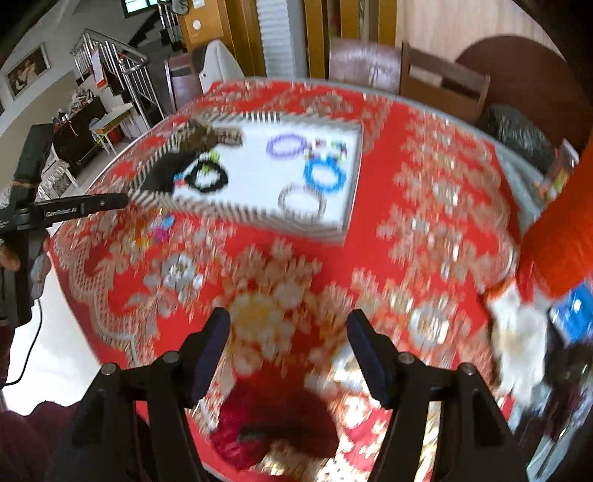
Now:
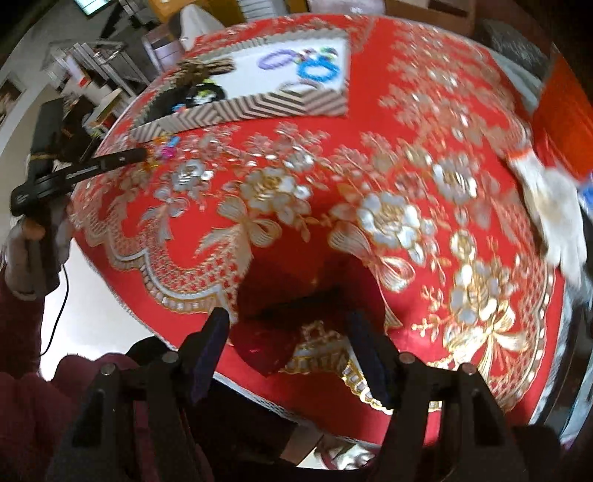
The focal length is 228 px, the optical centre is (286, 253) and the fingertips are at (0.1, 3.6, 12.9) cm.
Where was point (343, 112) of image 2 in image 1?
[340, 241]
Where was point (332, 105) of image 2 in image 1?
[331, 234]
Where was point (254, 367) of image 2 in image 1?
[227, 461]
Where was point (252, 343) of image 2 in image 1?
[228, 446]
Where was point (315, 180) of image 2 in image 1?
[299, 318]
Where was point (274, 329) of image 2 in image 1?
[248, 441]
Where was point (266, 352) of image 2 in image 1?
[239, 454]
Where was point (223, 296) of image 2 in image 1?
[205, 407]
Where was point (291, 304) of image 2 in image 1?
[265, 427]
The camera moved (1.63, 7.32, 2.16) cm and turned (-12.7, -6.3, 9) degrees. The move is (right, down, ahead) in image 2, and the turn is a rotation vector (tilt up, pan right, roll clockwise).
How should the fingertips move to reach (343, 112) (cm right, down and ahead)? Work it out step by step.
Match in image 1: (340, 241)
Lens distortion: too large to triangulate
Estimated depth ≈ 19.3 cm
Right of the camera ≈ 5.8 cm
Down from the camera ≈ -14.3 cm
Offset = (right, down, depth) − fingertips = (5.8, -14.3, 19.3) − (0.1, 3.6, 12.9) = (5.7, -17.9, 6.4) cm
Is that point where the fingertips would close? no
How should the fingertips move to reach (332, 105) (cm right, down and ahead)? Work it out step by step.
Match in image 1: (331, 234)
Lens distortion: too large to triangulate
Estimated depth ≈ 18.5 cm
Right of the camera ≈ 4.5 cm
Down from the camera ≈ -14.6 cm
Offset = (right, down, depth) − fingertips = (4.5, -14.6, 18.5) − (0.1, 3.6, 12.9) = (4.4, -18.2, 5.6) cm
Is that point where the fingertips would close? no
